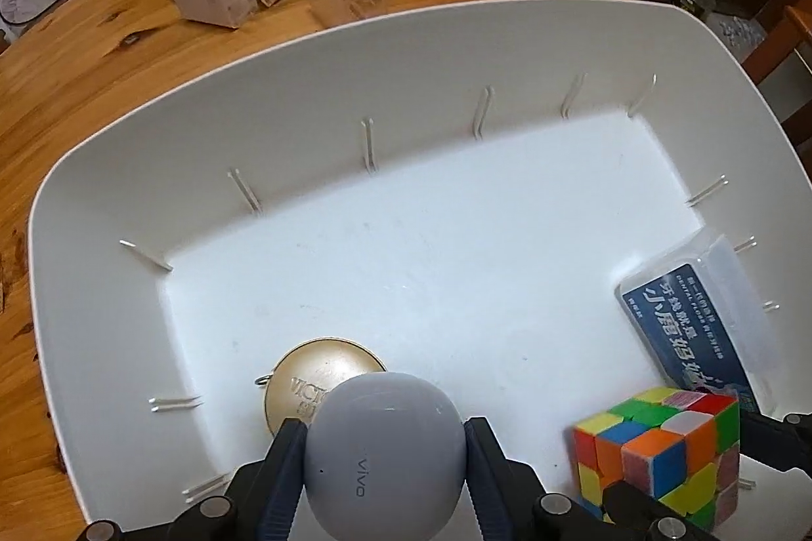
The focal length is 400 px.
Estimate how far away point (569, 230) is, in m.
0.18
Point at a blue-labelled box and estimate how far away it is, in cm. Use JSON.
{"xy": [695, 319], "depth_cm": 12.9}
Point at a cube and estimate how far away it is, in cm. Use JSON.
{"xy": [656, 454], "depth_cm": 10.3}
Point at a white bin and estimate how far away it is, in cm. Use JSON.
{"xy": [263, 104], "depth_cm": 11.8}
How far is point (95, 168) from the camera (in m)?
0.10
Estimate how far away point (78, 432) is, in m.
0.09
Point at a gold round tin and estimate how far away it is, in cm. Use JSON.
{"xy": [309, 389], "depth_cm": 15.0}
